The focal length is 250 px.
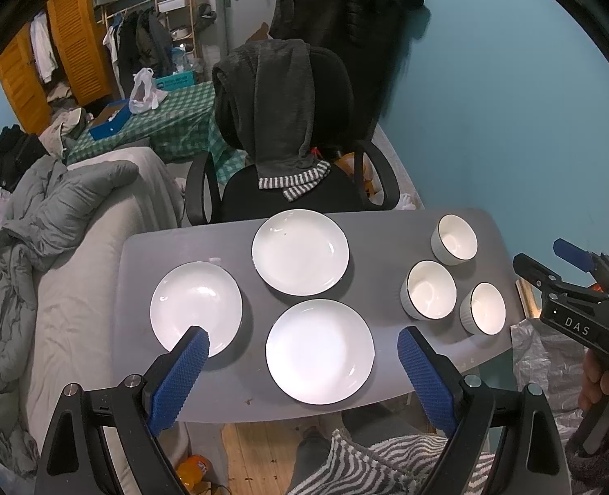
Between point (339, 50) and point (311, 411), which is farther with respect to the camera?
point (339, 50)

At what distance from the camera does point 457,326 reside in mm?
502

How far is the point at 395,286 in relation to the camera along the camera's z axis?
533 mm

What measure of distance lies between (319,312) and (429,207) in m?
0.70

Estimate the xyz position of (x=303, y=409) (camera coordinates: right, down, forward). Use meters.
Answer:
(-0.001, 0.303, 0.402)

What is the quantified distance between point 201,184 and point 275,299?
421 mm

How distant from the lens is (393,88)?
3.084 ft

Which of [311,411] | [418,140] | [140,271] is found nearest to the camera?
[311,411]

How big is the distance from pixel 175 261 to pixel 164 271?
1.29 inches

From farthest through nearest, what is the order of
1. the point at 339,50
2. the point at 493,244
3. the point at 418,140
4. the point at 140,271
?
the point at 418,140 > the point at 339,50 > the point at 493,244 > the point at 140,271

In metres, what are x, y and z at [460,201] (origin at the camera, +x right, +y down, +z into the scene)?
(0.523, -0.160, 0.718)

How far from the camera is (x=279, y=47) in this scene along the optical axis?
1.868ft

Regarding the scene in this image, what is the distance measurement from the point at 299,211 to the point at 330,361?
0.30m

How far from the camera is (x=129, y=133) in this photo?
3.626 ft

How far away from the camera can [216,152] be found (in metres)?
1.39

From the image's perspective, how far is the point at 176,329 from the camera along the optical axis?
422 millimetres

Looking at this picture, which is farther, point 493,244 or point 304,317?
point 493,244

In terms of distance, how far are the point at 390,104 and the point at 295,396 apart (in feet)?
3.94

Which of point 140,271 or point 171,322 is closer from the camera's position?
point 171,322

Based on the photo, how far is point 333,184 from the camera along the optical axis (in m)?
0.92

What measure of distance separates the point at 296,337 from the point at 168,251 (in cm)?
33.8

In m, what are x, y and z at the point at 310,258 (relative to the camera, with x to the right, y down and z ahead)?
(0.012, 0.022, 0.508)

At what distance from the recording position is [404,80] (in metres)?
0.84
